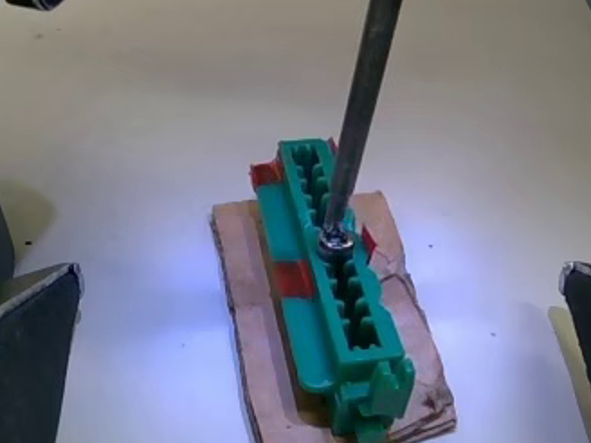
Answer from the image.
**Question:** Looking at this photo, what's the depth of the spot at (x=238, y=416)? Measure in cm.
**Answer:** Its depth is about 9.4 cm.

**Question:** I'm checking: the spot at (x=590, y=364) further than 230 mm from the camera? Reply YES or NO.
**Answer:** NO

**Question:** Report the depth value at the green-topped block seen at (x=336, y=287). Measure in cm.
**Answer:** 9.2 cm from the camera.

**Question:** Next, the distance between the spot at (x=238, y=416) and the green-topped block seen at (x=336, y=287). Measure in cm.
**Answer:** Just about 2.2 cm.

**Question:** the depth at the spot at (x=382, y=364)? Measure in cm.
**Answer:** It's about 8.1 cm away.

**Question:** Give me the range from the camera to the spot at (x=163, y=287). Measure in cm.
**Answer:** The camera is 10.9 cm from the spot at (x=163, y=287).

